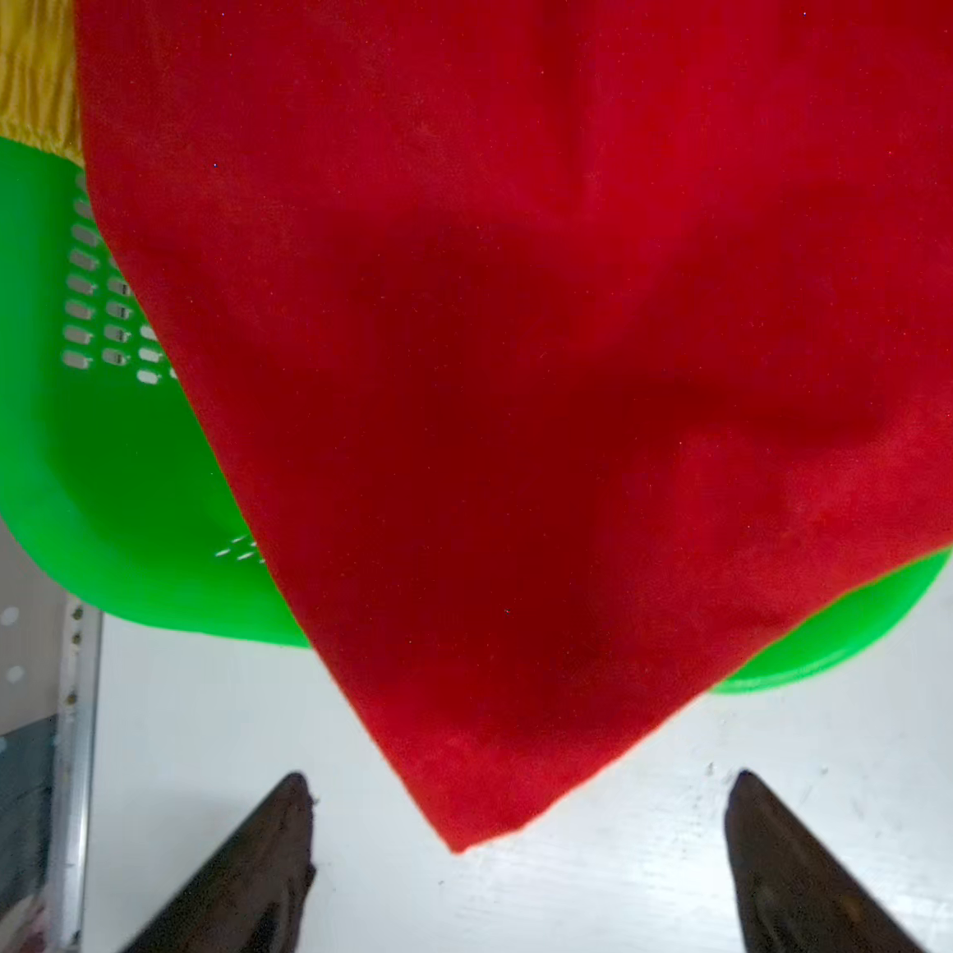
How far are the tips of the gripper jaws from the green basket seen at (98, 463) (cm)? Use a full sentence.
The green basket seen at (98, 463) is located 15 cm from the end effector's fingertips.
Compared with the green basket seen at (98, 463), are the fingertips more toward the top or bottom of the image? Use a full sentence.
The fingertips are nearer the bottom of the image than the green basket seen at (98, 463).
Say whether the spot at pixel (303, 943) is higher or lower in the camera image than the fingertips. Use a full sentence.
In the camera image, the spot at pixel (303, 943) appears lower than the fingertips.
